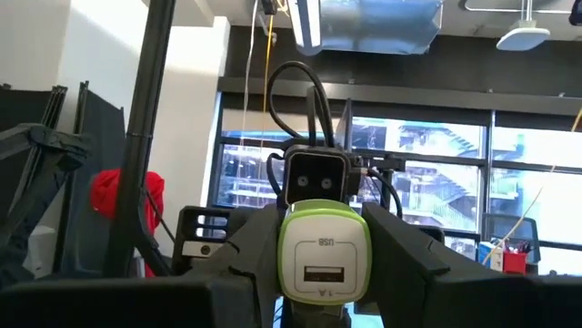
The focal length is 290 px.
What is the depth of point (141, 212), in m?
0.511
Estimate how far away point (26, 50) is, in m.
2.205
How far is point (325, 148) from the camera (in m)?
0.225
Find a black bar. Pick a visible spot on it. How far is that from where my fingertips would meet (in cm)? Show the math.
Where the fingertips would meet: pixel (325, 214), depth ≈ 10.9 cm
Black bar: pixel (125, 223), depth ≈ 50.1 cm
Forward = object depth - fingertip depth = 50.1 - 10.9 = 39.2 cm
Right of the fingertips ≈ -30.5 cm
Down from the fingertips ≈ 8.4 cm
Straight-line distance = √(forward² + right² + down²) = √(39.2² + (-30.5)² + 8.4²) = 50.4 cm
